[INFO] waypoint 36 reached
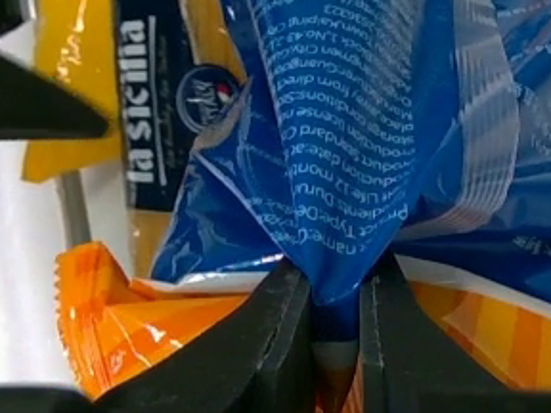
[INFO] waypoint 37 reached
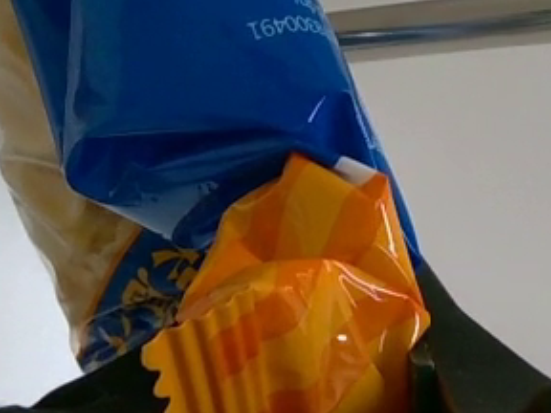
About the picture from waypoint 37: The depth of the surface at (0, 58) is 6.1in.
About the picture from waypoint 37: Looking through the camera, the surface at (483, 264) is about 26.1in away.
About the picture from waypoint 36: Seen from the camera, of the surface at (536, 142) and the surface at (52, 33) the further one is the surface at (52, 33).
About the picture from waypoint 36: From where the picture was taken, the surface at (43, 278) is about 18.3in away.
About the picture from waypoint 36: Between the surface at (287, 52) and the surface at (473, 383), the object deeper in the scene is the surface at (287, 52).
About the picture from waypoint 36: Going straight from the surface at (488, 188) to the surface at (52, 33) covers 12.0in.
